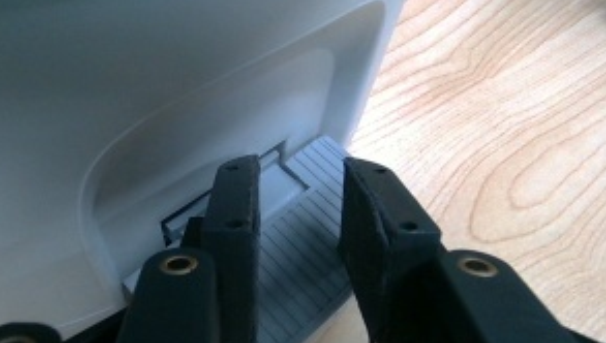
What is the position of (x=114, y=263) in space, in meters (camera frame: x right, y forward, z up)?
(-0.038, 0.086, -0.018)

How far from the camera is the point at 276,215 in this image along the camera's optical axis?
103 mm

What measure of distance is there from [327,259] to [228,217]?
0.033 metres

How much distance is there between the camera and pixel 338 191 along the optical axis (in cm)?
11.2

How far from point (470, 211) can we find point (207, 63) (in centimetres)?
12.1

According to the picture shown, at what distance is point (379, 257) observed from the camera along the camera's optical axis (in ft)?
0.251

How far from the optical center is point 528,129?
0.184m

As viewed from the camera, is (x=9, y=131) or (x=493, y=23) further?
(x=493, y=23)

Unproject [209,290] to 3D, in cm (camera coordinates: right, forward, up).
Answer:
(-1.3, 6.2, -1.7)

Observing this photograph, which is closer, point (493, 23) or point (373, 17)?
point (373, 17)

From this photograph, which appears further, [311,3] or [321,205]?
[321,205]

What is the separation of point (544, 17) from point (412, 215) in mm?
207

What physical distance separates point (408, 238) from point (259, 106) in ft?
0.114

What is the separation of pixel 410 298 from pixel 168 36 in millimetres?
56

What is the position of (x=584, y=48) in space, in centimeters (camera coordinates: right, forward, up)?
(13.1, 22.3, 5.8)

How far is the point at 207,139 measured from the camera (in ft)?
0.255

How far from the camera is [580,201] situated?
0.165 meters

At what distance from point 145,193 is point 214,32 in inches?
1.19

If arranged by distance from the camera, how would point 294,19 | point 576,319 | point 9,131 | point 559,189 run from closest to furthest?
point 9,131
point 294,19
point 576,319
point 559,189

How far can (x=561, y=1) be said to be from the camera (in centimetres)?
24.8

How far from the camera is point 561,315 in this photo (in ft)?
0.450

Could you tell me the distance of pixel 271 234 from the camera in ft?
0.331

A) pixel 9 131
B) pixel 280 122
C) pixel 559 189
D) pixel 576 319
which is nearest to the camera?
pixel 9 131
